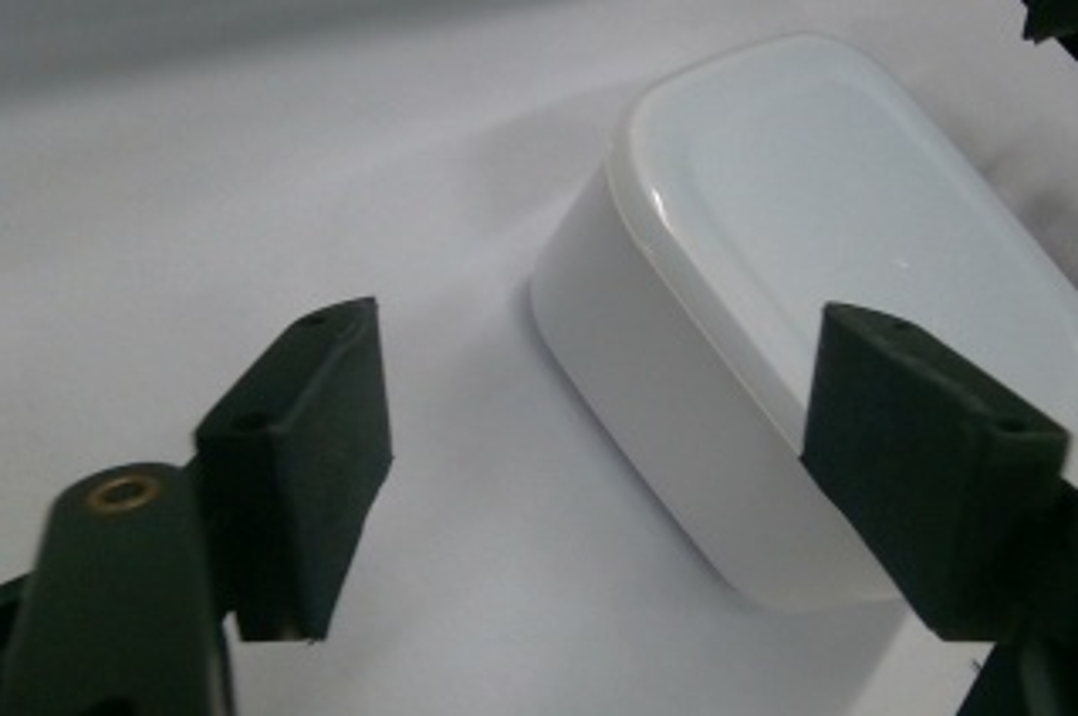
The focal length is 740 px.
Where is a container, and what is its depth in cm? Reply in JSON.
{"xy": [849, 184], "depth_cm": 16.9}
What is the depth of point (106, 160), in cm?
16.3
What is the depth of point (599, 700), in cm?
15.8
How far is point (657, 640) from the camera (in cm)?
17.1
